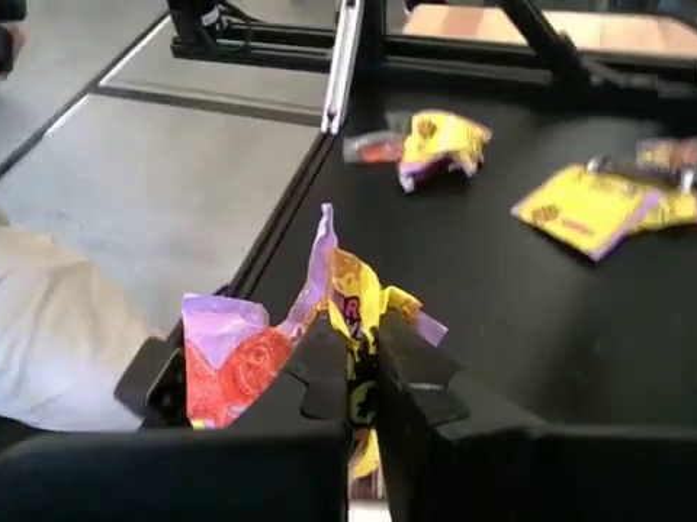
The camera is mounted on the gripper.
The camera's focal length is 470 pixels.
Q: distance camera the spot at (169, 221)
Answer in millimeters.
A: approximately 1532 millimeters
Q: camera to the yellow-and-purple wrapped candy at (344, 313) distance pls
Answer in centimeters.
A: approximately 10.1 centimeters
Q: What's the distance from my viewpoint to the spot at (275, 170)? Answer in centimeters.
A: approximately 164.4 centimeters
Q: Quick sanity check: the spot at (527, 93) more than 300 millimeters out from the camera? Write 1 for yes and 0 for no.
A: 1
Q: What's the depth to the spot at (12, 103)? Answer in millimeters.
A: approximately 2065 millimeters
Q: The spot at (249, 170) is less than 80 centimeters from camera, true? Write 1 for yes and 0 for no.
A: 0
